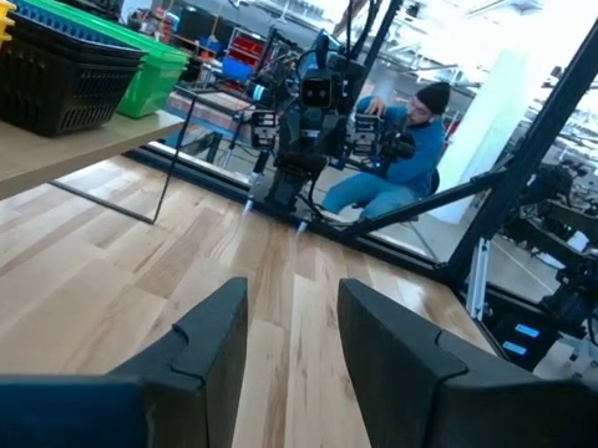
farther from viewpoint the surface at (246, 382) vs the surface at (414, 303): the surface at (414, 303)
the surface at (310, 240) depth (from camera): 72.2 centimetres
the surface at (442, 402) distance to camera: 6.0 centimetres
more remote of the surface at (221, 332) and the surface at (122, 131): the surface at (122, 131)
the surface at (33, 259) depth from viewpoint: 36.3 centimetres
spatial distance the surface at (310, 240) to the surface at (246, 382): 40.0 centimetres
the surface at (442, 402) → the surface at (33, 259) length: 40.9 centimetres
